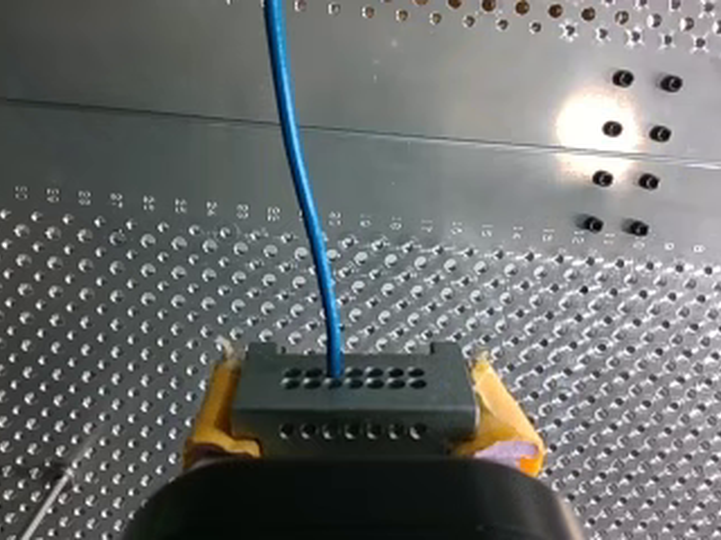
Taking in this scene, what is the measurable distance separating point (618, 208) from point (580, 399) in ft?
0.450

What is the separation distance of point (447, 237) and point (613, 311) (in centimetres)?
12.6

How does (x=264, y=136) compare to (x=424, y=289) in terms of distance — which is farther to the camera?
(x=424, y=289)

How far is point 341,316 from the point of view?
0.458 meters

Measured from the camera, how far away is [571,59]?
16.45 inches

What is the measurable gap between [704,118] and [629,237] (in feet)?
0.275

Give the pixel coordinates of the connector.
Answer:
[354, 390]

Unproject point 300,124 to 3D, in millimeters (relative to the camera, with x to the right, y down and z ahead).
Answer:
(-37, -90, 422)

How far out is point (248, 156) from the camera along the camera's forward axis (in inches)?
16.79

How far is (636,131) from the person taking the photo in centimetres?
43.1

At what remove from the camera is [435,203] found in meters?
0.439

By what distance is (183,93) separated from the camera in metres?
0.414

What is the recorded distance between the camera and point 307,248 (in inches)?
17.51

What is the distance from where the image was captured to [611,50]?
41.7 cm

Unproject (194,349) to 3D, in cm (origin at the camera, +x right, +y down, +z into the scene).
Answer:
(-11.4, 5.5, 46.1)

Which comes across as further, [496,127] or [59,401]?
[59,401]

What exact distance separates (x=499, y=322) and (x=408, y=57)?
18.4cm
